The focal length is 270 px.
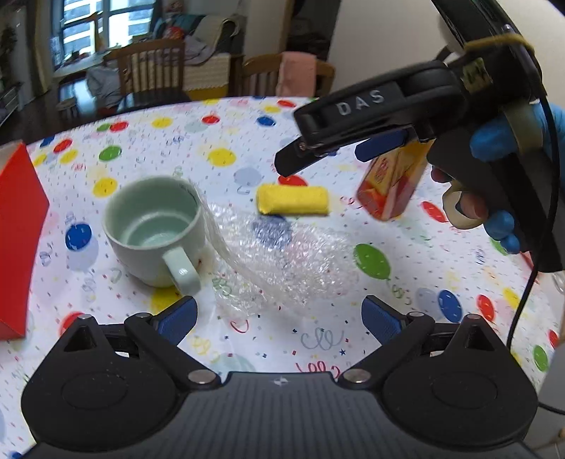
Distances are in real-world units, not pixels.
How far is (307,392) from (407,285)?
26.1 centimetres

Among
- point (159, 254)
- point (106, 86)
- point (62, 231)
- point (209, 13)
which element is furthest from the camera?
point (209, 13)

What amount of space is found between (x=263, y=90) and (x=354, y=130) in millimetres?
1019

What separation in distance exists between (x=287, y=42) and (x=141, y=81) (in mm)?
2411

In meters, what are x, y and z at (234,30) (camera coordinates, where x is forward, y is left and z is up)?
(1.481, 0.336, 1.478)

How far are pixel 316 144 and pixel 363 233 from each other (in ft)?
0.693

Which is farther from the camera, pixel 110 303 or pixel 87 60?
pixel 87 60

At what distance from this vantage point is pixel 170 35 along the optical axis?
2.222 metres

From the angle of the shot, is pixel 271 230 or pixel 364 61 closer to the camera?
pixel 271 230

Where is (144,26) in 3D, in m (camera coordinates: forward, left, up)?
(2.981, 2.313, 3.527)

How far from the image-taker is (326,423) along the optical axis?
4.1 cm

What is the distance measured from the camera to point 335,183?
375mm

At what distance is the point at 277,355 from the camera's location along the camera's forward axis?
8.01 inches

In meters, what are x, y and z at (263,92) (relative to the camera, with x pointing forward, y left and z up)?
(0.981, 0.070, 0.585)

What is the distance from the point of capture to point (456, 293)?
0.271 m

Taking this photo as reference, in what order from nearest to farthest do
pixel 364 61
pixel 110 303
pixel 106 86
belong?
pixel 110 303
pixel 364 61
pixel 106 86

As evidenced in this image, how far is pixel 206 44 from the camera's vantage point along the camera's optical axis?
141.6 centimetres

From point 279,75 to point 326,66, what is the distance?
0.213 meters

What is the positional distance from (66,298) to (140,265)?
11.4 centimetres

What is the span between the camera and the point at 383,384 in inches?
2.14

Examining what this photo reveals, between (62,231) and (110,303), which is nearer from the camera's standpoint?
(110,303)

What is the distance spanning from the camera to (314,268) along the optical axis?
268 millimetres

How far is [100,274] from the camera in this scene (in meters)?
0.220
